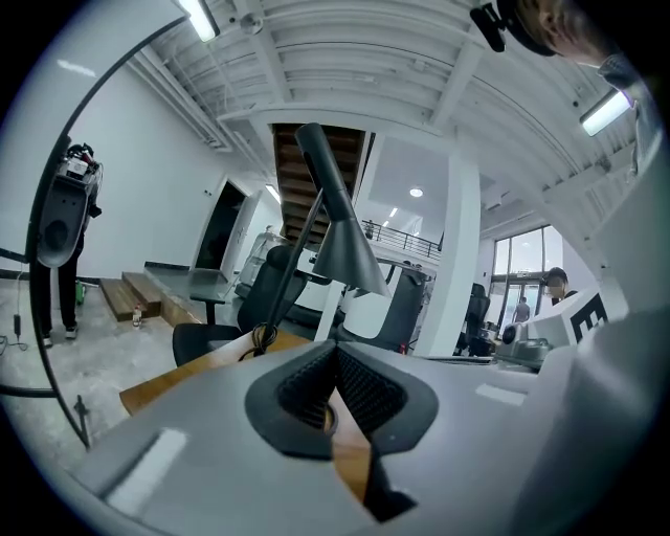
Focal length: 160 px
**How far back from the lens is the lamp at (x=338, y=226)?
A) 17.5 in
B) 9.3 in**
B

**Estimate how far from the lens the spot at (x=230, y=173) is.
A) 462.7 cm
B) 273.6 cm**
B

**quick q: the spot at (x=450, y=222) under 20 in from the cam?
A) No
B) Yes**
A

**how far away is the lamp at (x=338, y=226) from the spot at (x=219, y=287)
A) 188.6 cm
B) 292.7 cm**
B

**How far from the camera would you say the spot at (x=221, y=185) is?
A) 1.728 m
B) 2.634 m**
B

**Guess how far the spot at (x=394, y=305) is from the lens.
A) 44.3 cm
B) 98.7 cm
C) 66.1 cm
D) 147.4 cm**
D

